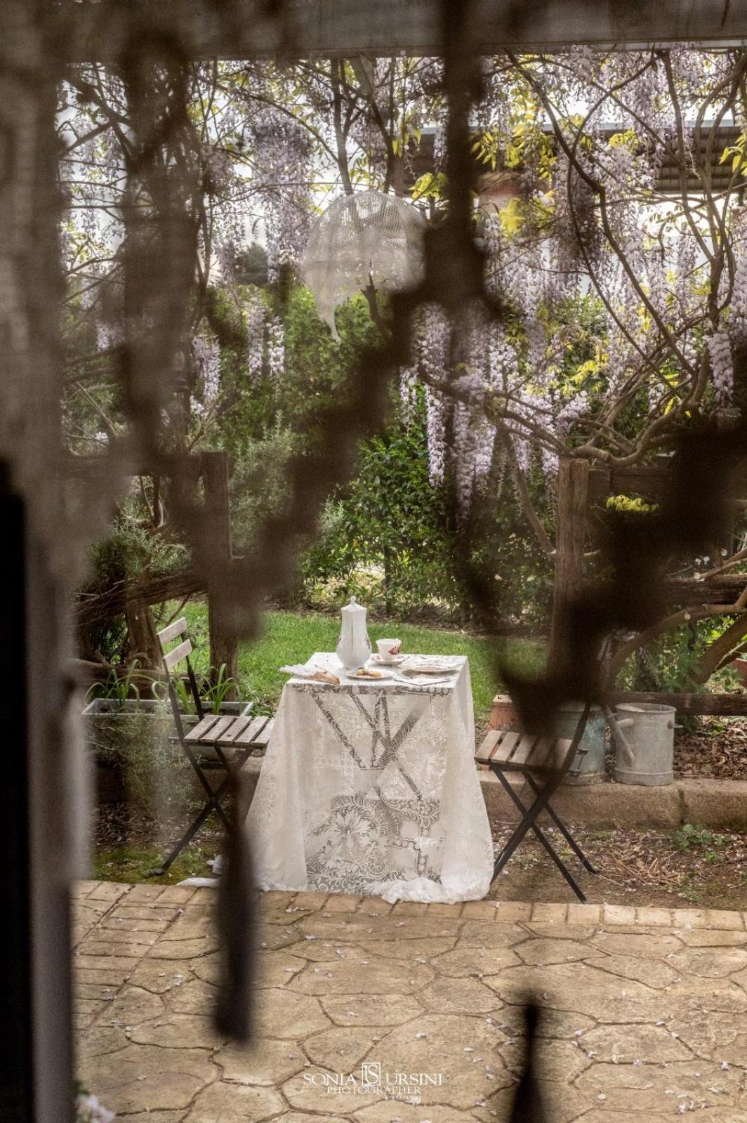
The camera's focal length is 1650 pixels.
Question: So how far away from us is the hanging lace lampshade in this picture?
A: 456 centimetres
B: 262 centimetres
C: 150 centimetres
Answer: A

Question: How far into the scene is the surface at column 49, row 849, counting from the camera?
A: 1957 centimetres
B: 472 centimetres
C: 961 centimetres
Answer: B

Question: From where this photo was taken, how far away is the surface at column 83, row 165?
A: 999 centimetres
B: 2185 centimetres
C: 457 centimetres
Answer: C

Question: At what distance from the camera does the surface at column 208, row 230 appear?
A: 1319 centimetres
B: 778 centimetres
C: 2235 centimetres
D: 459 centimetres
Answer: D

